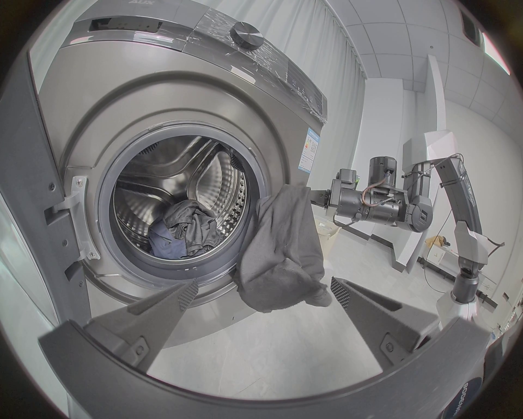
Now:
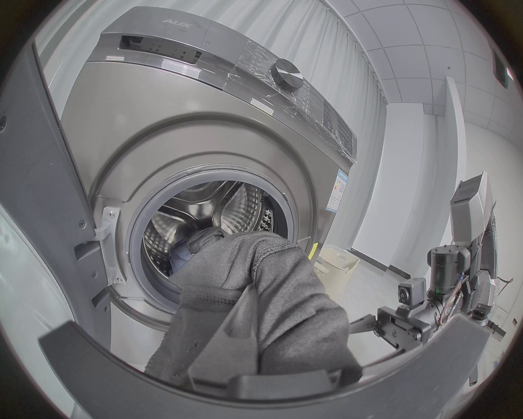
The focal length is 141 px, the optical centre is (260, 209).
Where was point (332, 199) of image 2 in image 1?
[304, 158]
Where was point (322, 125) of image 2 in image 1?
[286, 82]
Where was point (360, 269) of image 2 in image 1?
[343, 238]
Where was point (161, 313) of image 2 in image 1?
[143, 289]
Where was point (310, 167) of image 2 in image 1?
[277, 123]
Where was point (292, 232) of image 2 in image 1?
[264, 191]
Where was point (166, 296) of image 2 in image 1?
[144, 269]
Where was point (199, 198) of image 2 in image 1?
[173, 171]
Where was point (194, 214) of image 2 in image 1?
[169, 189]
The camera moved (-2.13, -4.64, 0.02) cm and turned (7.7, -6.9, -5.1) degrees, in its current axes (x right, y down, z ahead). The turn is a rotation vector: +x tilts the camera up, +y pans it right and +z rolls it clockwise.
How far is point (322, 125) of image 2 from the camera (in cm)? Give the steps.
Same point in image 1: (286, 82)
Lens distortion: too large to triangulate
Depth by eye: about 23.9 cm
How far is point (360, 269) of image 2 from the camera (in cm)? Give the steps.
Same point in image 1: (343, 238)
Lens distortion: too large to triangulate
Depth by eye: about 152.4 cm
